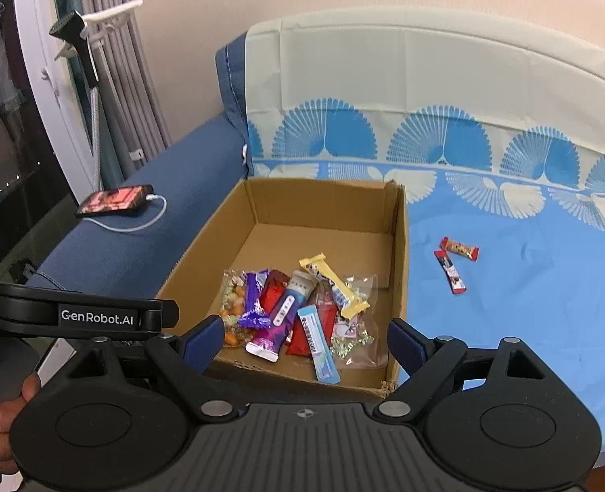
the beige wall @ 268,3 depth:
27in.
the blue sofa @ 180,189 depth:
21in.
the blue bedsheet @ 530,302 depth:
15in.
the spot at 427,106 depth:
24in.
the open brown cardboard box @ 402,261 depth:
14in.
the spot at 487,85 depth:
21in.
